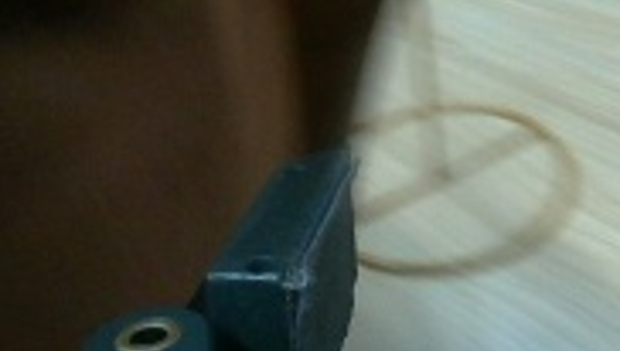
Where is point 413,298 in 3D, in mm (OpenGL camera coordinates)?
(55, -64, -383)

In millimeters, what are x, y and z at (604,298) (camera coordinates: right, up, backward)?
(147, -62, -352)

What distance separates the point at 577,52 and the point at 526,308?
0.838 feet

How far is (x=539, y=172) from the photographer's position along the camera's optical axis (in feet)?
1.439

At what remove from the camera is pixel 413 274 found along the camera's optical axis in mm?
396

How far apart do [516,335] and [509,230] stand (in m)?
0.076

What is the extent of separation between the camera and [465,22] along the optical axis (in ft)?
2.012

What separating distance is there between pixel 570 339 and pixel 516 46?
29.2 cm

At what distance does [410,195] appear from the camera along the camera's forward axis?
1.480 ft

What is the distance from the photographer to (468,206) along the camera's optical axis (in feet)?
1.411

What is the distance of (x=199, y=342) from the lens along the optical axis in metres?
0.071

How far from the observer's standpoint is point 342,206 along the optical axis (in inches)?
3.71

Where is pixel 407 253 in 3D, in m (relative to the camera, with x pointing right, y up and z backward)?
(0.055, -0.044, -0.411)

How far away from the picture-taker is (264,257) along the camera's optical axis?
0.255 ft

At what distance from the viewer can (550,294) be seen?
1.188 feet
